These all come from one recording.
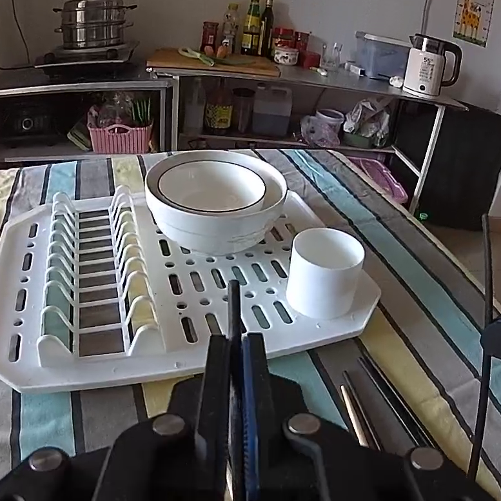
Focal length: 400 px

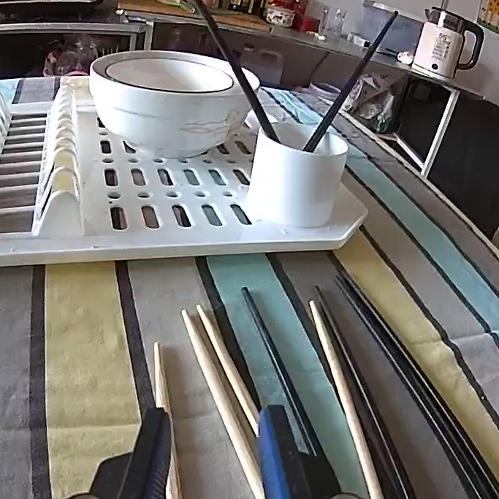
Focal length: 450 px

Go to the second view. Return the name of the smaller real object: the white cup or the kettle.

The white cup

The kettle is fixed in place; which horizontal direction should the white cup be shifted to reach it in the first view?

Right

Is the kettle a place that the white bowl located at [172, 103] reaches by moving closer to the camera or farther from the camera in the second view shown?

Farther

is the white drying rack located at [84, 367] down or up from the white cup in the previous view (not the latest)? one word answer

Down

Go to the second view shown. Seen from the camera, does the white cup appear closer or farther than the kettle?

Closer

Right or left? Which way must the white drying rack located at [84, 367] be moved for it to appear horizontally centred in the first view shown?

Right

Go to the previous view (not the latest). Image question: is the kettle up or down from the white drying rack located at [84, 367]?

Up

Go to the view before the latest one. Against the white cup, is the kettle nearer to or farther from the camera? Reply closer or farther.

Farther

